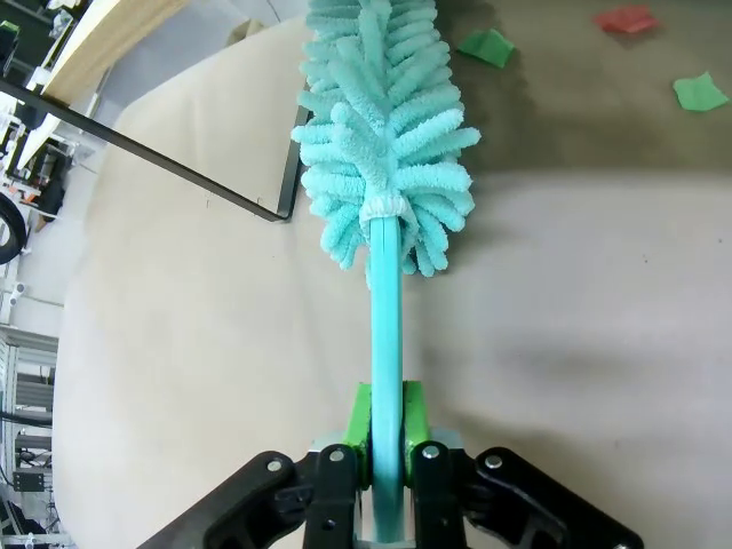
Between the teal duster @ x=383, y=127 and pixel x=695, y=162, what's the distance? Roughly is fine.
Answer:
0.14m.
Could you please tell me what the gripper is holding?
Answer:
The handle of a teal duster.
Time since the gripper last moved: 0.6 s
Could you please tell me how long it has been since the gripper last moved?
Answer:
It has been 0.6 s since the gripper last moved.
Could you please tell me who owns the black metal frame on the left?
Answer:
Sorry, the photo can't show that.
does pixel x=333, y=125 sit closer to the lens than pixel x=146, y=211 does
Answer:
Yes.
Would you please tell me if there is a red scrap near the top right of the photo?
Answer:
Yes, there is.
What's the z-distance of the teal duster @ x=383, y=127 from the camera? Roughly is fine.
Answer:
0.13m.
